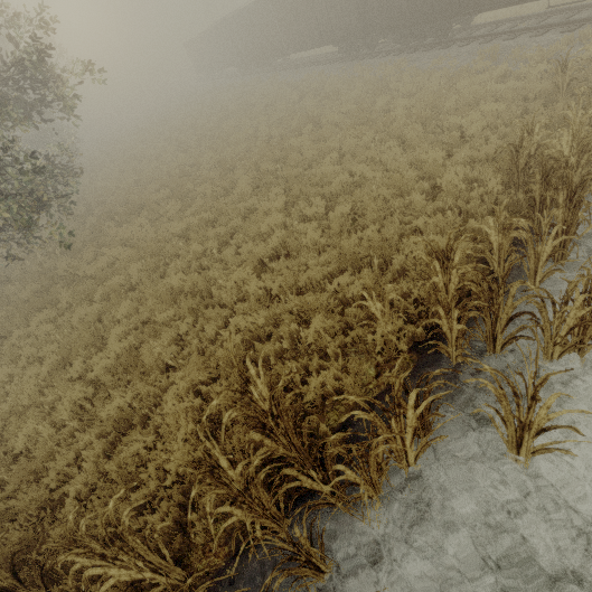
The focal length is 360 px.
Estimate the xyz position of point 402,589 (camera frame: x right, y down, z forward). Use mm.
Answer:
(1072, 2925, 3695)

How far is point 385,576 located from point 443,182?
6656 mm

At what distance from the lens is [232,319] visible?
7.13 m

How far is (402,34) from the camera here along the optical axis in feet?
53.5

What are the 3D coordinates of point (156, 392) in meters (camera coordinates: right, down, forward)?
(-2.49, 1.70, 6.57)

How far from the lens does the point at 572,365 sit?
453 cm

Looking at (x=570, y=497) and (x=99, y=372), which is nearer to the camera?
(x=570, y=497)

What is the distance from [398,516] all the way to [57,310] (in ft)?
33.8

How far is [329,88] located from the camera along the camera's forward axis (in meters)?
18.4

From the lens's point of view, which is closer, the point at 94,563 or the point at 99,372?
the point at 94,563

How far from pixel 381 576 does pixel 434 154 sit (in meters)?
8.10

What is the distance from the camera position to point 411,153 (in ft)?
31.1

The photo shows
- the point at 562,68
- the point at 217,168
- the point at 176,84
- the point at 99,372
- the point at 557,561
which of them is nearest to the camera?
the point at 557,561

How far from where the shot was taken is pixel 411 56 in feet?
52.8

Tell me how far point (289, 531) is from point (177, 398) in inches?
106

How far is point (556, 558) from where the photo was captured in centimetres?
344

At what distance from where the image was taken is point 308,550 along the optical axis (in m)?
3.28

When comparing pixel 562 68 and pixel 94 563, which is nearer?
pixel 94 563

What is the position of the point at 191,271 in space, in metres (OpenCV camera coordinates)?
(-2.72, -0.68, 9.47)

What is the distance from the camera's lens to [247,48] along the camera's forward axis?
29956mm

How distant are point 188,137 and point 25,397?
19.4m

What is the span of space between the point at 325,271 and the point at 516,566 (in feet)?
16.4

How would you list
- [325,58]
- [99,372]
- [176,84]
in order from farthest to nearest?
[176,84]
[325,58]
[99,372]
